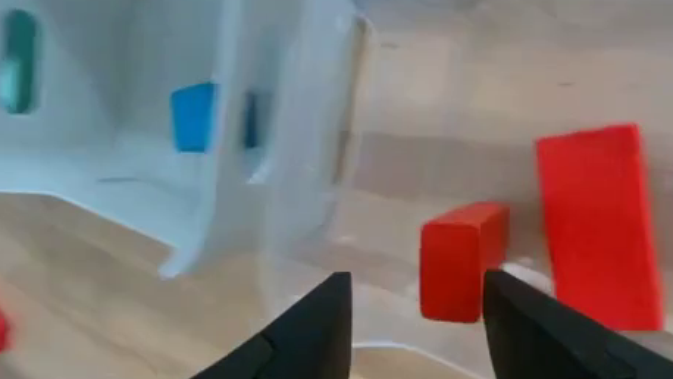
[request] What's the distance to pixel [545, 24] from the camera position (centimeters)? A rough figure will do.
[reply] 18 cm
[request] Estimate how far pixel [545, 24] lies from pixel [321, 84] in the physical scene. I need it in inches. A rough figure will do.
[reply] 4 in
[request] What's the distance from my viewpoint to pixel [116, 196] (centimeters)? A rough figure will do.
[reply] 28 cm
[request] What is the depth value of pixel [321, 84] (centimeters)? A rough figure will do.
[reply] 21 cm
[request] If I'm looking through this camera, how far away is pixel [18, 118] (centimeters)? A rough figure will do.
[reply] 29 cm
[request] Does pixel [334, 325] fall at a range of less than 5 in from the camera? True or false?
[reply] True
